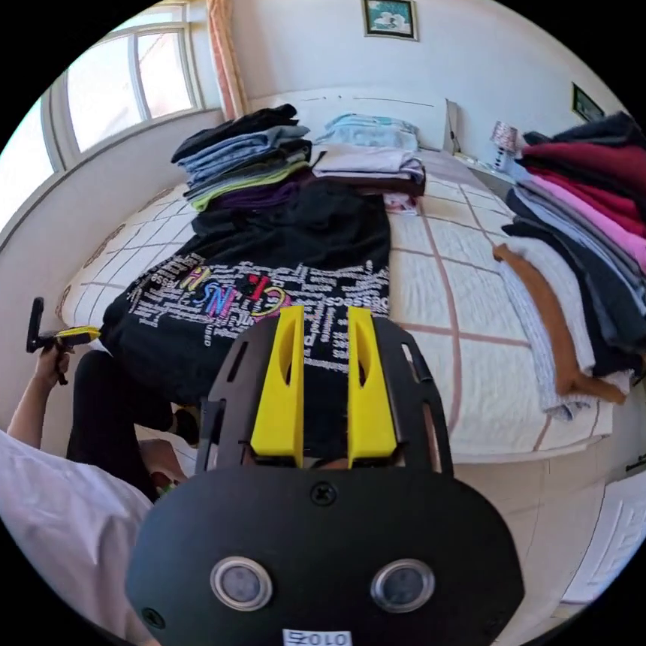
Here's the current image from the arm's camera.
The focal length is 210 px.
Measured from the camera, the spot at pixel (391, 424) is 6.3 centimetres away.
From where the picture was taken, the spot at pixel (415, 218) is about 46.5 centimetres away.
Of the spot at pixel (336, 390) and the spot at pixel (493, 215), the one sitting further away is the spot at pixel (493, 215).
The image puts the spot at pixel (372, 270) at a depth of 32.3 centimetres.
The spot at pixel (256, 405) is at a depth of 6.9 centimetres.
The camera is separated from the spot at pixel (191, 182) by 50.8 centimetres.
